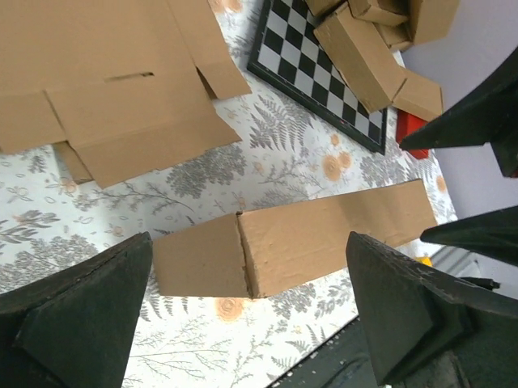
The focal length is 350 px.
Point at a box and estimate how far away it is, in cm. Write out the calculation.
Position in the image: (252, 254)
Opposite edges: (287, 204), (301, 283)
Span in pixels = sqrt((301 - 287)**2 + (283 - 204)**2) = 80 px
Real span ~ 5.9 cm
Distance = focal length * real span / span in pixels = 350 * 5.9 / 80 = 25.8 cm
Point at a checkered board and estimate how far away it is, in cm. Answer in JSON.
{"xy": [290, 62], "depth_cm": 54.7}
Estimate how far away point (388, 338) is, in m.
0.104
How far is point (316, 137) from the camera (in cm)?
57.8
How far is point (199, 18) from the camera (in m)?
0.460
